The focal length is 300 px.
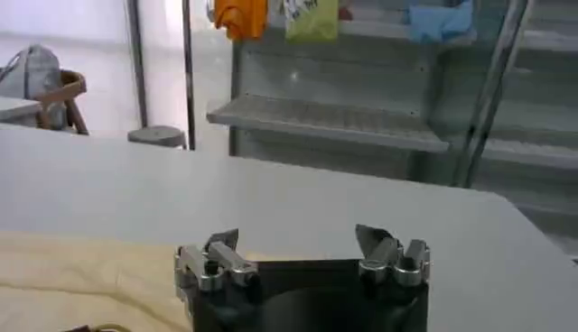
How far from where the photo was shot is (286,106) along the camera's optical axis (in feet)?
4.439

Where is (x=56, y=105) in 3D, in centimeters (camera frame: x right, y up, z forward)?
(-117.1, 33.0, 146.6)

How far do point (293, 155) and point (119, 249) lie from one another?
122.6 centimetres

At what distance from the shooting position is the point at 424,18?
0.934m

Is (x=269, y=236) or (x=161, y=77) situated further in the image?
(x=161, y=77)

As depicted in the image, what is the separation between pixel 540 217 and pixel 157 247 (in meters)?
1.668

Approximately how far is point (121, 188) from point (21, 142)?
1.062 ft

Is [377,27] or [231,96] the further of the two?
[231,96]

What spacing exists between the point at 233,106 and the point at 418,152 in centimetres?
87.6

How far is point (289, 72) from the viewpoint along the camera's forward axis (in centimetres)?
141.0

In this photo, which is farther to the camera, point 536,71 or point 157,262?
point 536,71

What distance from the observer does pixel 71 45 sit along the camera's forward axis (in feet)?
6.013

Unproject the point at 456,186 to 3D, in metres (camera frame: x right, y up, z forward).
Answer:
(0.554, -0.049, 1.005)

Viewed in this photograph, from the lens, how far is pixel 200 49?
5.462 feet

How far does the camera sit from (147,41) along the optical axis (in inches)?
67.70

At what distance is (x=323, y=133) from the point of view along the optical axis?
110.4cm

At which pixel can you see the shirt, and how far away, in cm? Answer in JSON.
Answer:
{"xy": [82, 272], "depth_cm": 29.8}

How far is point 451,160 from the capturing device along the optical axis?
1.090 m
